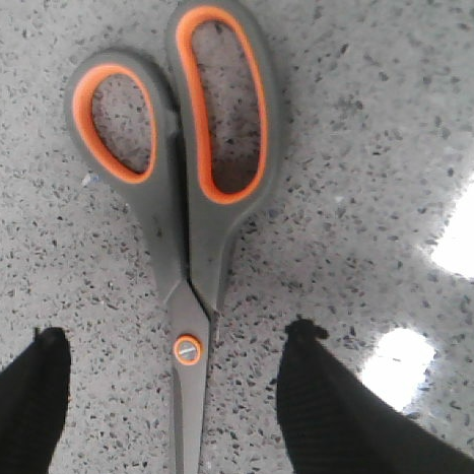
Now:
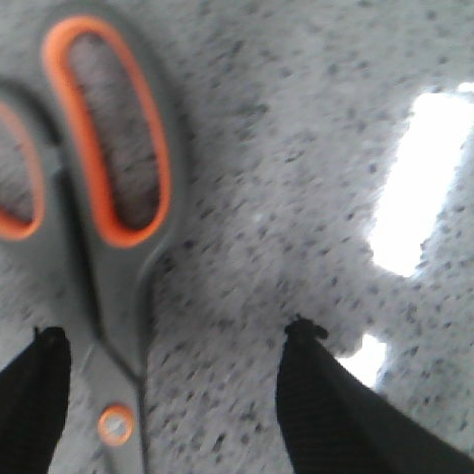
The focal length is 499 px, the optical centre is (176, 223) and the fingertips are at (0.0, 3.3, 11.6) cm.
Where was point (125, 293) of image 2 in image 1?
[212, 244]
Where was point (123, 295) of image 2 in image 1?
[211, 245]
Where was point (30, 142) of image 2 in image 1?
[151, 105]
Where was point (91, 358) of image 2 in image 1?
[175, 293]
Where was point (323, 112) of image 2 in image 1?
[412, 116]
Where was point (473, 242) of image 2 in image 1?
out of view
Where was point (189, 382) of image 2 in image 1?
[254, 328]
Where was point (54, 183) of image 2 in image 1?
[167, 142]
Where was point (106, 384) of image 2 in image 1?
[183, 317]
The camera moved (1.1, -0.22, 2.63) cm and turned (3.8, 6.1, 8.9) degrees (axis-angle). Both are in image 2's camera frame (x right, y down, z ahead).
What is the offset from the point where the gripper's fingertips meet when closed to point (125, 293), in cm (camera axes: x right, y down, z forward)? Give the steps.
Match in image 1: (212, 244)
Lens distortion: small
With the camera's turn undone = (212, 244) rotated by (-3.8, -6.1, -8.9) degrees = (164, 275)
Parallax in x = 164 − 125 = 39 px
Pixels from centre = 164 − 176 = -12 px
Depth = (focal length × move right − pixels from centre × move ahead) / parallax = (499 × 1.1 − (-12) × 2.63) / 39 = (548.9 − (-31.56)) / 39 = 580.46 / 39 = 14.9 cm
Right of the camera = (x − centre x) × depth / focal length = (125 − 176) × 14.9 / 499 = -1.5 cm
Down from the camera = (y − centre y) × depth / focal length = (293 − 223) × 14.9 / 499 = 2.1 cm
Offset = (right, down, depth) − fingertips = (-1.5, 2.1, 14.9) − (0.0, 3.3, 11.6) = (-1.5, -1.2, 3.3) cm
Between the fingers? no
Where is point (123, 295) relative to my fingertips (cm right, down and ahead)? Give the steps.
Match in image 1: (211, 245)
Lens distortion: small
With the camera's turn undone = (211, 245) rotated by (-3.8, -6.1, -8.9) degrees = (164, 277)
Parallax in x = 164 − 123 = 41 px
Pixels from centre = 164 − 176 = -12 px
Depth = (focal length × move right − pixels from centre × move ahead) / parallax = (499 × 1.1 − (-12) × 2.63) / 41 = (548.9 − (-31.56)) / 41 = 580.46 / 41 = 14.2 cm
Right of the camera = (x − centre x) × depth / focal length = (123 − 176) × 14.2 / 499 = -1.5 cm
Down from the camera = (y − centre y) × depth / focal length = (295 − 223) × 14.2 / 499 = 2.0 cm
Offset = (right, down, depth) − fingertips = (-1.5, 2.0, 14.2) − (0.0, 3.3, 11.6) = (-1.5, -1.3, 2.6) cm
Between the fingers? no
